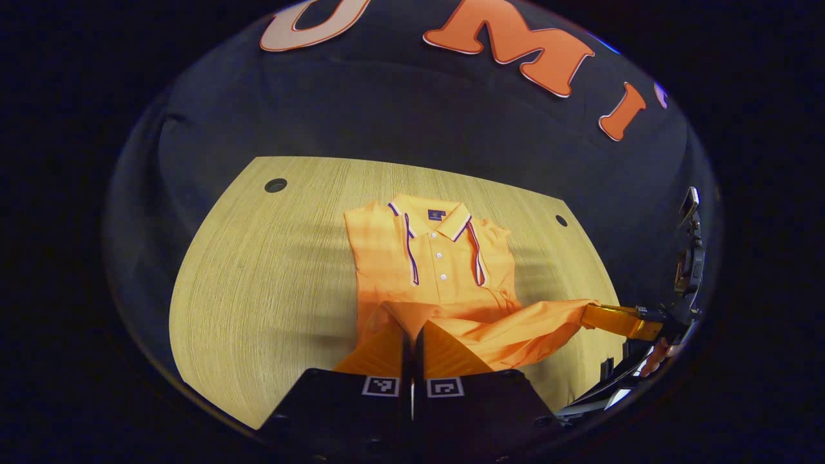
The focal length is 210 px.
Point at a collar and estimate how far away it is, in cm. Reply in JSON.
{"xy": [451, 227], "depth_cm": 41.8}
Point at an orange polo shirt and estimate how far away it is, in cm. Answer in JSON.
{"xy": [434, 258], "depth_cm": 36.6}
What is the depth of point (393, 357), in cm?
9.4
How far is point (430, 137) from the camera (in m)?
0.457
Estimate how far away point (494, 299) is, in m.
0.325
